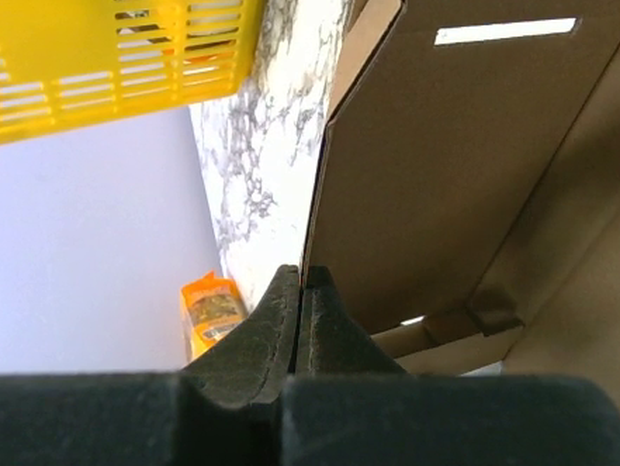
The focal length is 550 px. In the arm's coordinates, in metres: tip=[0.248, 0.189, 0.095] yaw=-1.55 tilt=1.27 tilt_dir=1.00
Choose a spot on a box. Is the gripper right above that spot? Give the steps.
Box: pixel (558, 197)
Where the gripper would land: (551, 240)
Gap right in the picture ≈ 0.001 m
Gap up in the picture ≈ 0.015 m
Picture right, in the arm's axes = (cos(yaw), sin(yaw)) = (cos(-1.55), sin(-1.55)) = (0.021, -1.000)
Picture up, in the arm's axes = (-sin(yaw), cos(yaw)) = (1.000, 0.021)
Move = gap right × picture right + gap up × picture up = 0.001 × (0.021, -1.000) + 0.015 × (1.000, 0.021) = (0.015, -0.001) m
New position = tip + move = (0.248, 0.189) + (0.015, -0.001) = (0.263, 0.188) m
Distance to move = √(0.015² + (-0.001)²) = 0.015 m
Lined up (within 0.02 m)? 0.015 < 0.02, so yes
